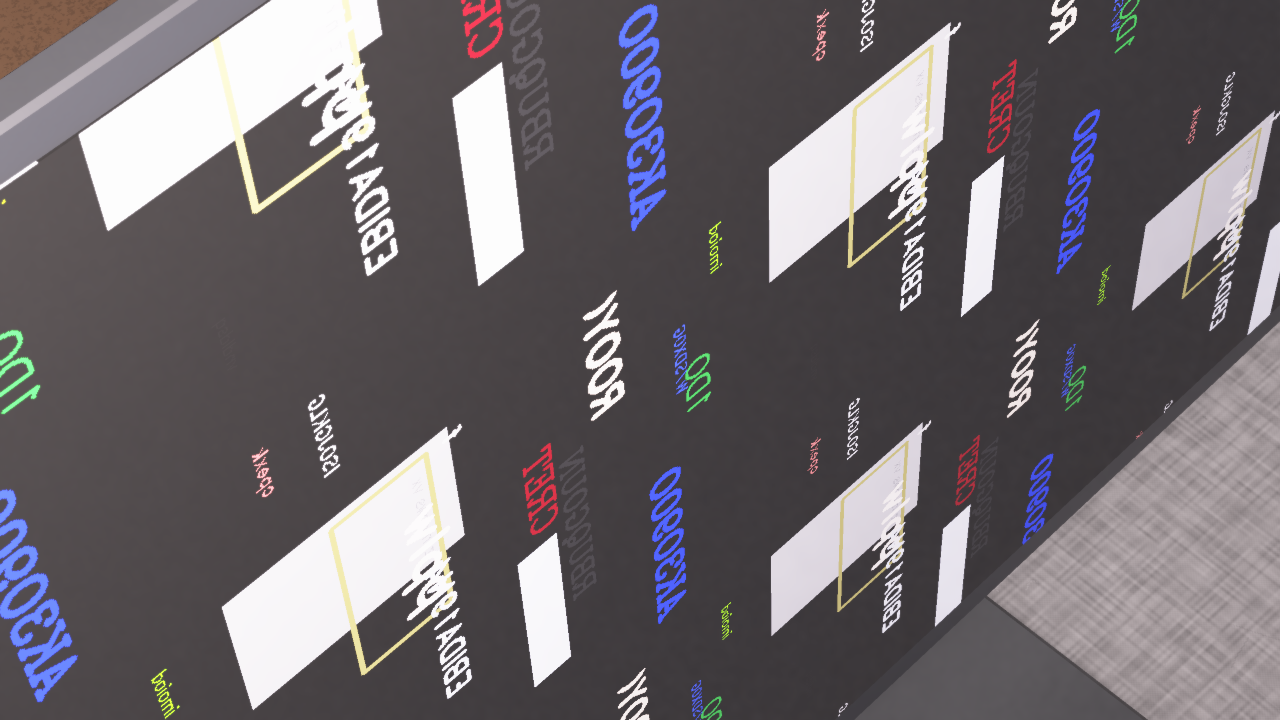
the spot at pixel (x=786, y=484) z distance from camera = 61cm
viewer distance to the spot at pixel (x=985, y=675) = 81cm
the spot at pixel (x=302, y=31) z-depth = 39cm
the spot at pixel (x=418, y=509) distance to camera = 49cm
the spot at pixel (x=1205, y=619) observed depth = 83cm
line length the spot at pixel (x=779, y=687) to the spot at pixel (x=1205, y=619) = 21cm
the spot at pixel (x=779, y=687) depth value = 67cm
